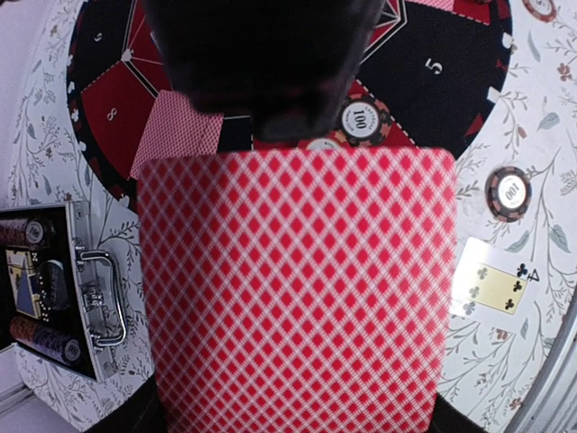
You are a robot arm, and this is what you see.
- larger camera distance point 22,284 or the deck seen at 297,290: point 22,284
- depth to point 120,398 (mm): 301
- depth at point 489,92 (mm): 195
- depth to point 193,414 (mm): 59
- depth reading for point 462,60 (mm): 198
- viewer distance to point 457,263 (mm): 212
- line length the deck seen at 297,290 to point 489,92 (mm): 239
